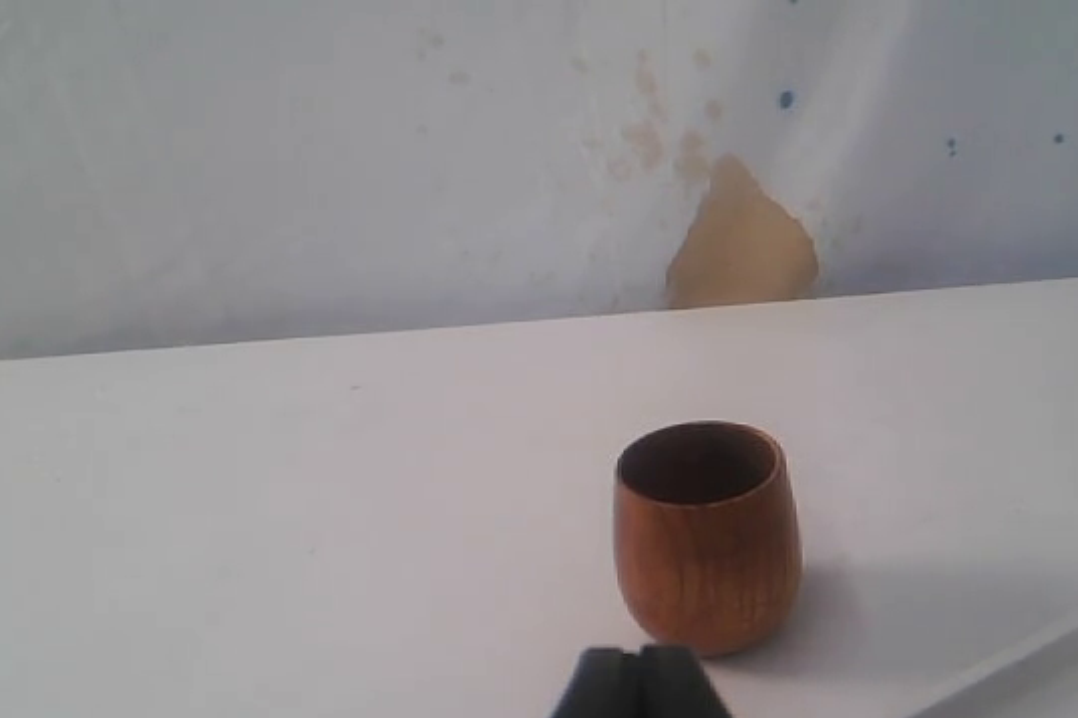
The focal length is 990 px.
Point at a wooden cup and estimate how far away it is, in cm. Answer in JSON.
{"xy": [706, 535], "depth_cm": 35.9}
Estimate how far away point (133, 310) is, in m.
0.787
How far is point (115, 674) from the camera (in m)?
0.438
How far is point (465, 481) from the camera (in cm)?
54.5
